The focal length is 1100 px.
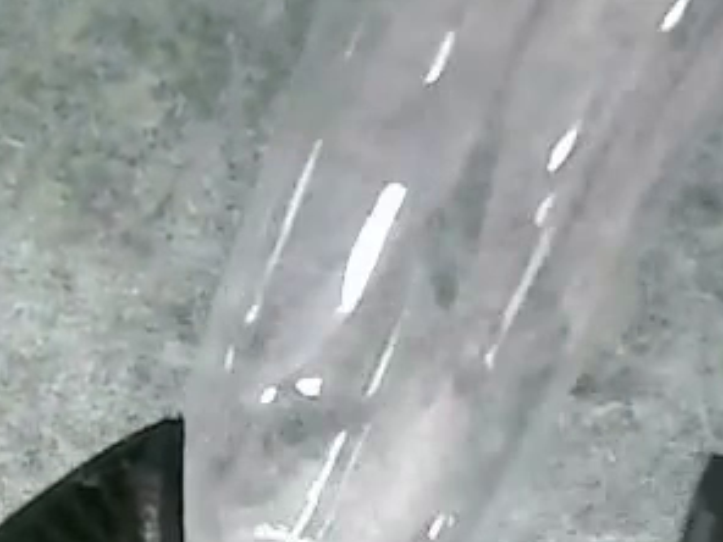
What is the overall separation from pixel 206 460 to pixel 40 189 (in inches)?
1.89

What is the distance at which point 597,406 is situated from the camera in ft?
0.53

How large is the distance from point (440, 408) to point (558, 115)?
0.150 ft

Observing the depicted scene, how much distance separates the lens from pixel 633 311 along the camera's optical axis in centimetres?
15.5

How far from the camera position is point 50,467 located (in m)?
0.17

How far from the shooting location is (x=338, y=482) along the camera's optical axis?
0.17m

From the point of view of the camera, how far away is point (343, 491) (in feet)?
0.55

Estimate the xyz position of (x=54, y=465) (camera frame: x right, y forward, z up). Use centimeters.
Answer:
(-4.7, 16.5, -3.0)

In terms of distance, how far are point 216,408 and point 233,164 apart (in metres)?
0.04

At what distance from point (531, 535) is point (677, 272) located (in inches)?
1.87

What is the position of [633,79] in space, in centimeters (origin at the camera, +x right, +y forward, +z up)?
(3.4, 14.2, 2.4)

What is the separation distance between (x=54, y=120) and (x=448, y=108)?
0.168 feet

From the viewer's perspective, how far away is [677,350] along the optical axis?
0.16m

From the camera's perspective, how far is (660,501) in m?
0.17

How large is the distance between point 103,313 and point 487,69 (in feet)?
0.21

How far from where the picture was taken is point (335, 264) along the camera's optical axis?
152 millimetres

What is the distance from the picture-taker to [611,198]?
14.9 centimetres

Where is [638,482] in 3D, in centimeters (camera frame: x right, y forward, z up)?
(4.1, 16.7, -3.2)
